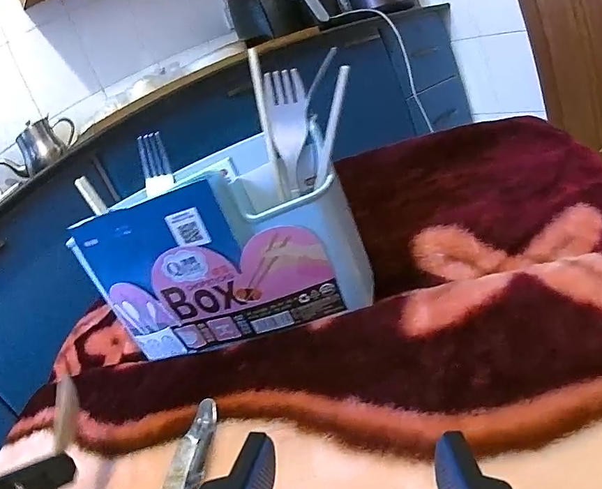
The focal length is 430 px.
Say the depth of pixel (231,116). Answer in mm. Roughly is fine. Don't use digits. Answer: Eight hundred forty-two millimetres.
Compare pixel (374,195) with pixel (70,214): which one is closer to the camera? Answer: Pixel (374,195).
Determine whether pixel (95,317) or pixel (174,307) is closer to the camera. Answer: Pixel (174,307).
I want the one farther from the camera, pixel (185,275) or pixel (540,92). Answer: Pixel (540,92).
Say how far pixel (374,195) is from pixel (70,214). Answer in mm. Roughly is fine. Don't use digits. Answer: Five hundred twenty-two millimetres.
